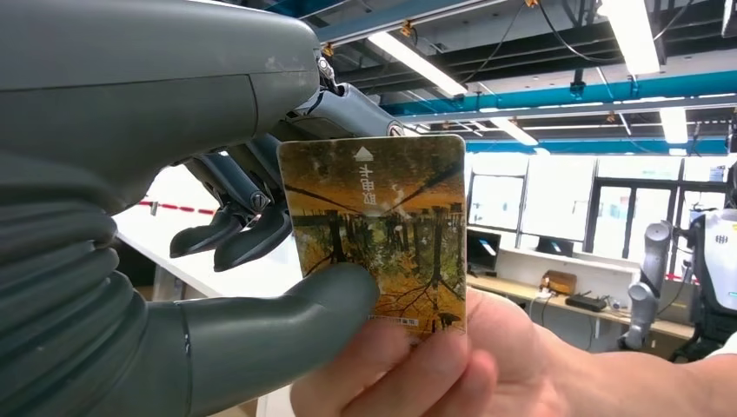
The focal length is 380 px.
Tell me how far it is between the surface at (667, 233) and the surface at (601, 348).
101.4 cm
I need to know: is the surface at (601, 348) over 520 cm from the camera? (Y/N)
N
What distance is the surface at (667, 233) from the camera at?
155.0 cm
